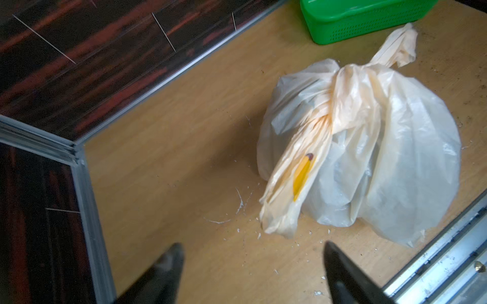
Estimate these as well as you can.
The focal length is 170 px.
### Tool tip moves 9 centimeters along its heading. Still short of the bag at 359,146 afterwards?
No.

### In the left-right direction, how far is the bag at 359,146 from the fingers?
Right 9 centimeters.

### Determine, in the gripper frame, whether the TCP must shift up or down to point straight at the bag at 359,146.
Up.

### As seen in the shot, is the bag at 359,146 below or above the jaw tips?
Above.

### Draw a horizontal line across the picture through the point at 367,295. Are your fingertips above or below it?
Above.

